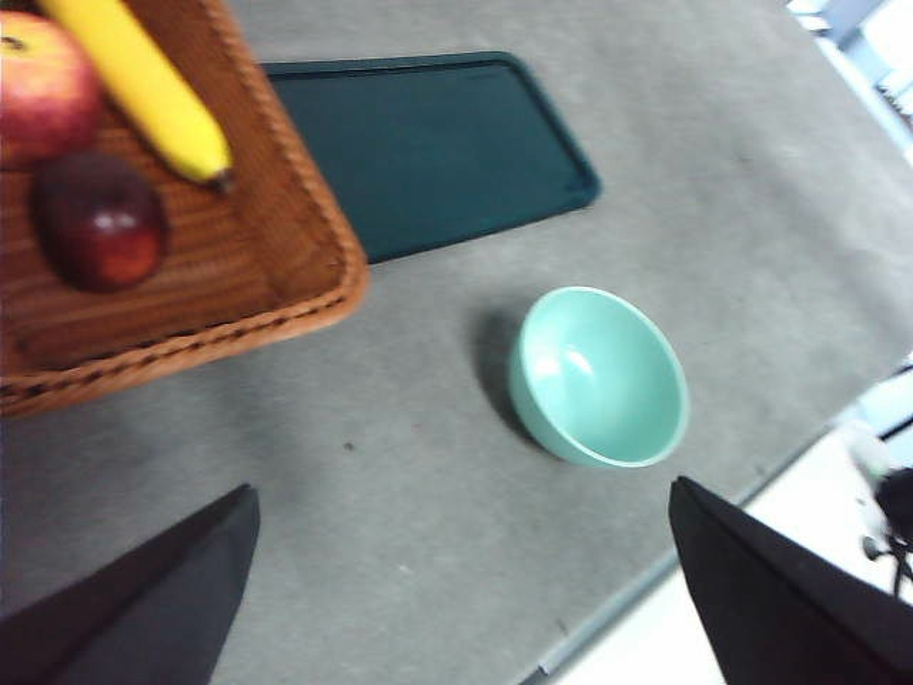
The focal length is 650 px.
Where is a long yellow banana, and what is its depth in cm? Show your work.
Pixel: (144, 82)
Edges: (118, 102), (168, 62)
Size in the image = sqrt((168 - 118)^2 + (102 - 62)^2) = 64 px
Actual size ≈ 3.7 cm
Distance = focal length * actual size / size in the image = 650 * 3.7 / 64 = 37.6 cm
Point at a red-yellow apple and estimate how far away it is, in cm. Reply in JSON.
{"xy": [49, 89], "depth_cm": 30.6}
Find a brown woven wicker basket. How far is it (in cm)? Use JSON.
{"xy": [264, 267], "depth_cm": 38.0}
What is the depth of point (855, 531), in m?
0.52
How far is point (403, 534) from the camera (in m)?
0.36
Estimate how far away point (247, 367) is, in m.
0.36
